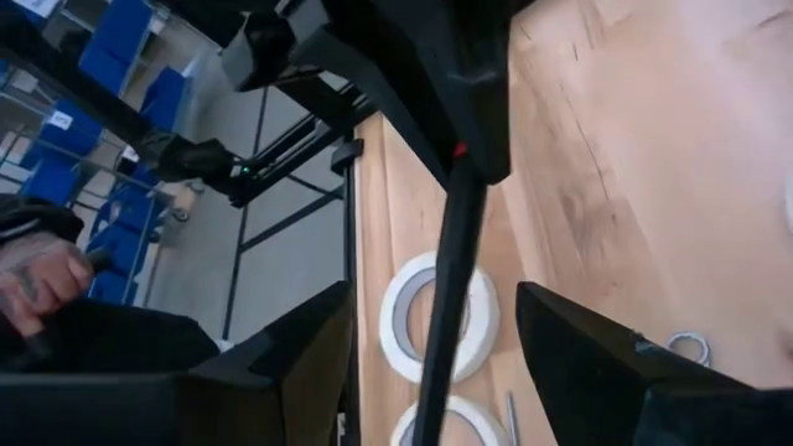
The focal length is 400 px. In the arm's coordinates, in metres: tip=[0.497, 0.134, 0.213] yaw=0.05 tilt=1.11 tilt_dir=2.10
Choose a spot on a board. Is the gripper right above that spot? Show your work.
Board: at (635, 221)
Where the gripper would land: (648, 390)
Error right in the image ≈ 0.025 m (measured parallel to the ground, though from here the point appears left of the landing spot)
Error up in the image ≈ 0.108 m
Image right, in the arm's axes = (cos(yaw), sin(yaw)) = (cos(0.05), sin(0.05)) = (0.999, 0.050)
Image up, in the arm's axes = (-sin(yaw), cos(yaw)) = (-0.050, 0.999)
Move = error right × image right + error up × image up = 0.025 × (0.999, 0.050) + 0.108 × (-0.050, 0.999) = (0.020, 0.109) m
Goal = tip + move = (0.497, 0.134) + (0.020, 0.109) = (0.517, 0.243) m
Length of the move = √(0.020² + 0.109²) = 0.111 m
Lined up (within 0.02 m)? 0.111 ≥ 0.02, so no
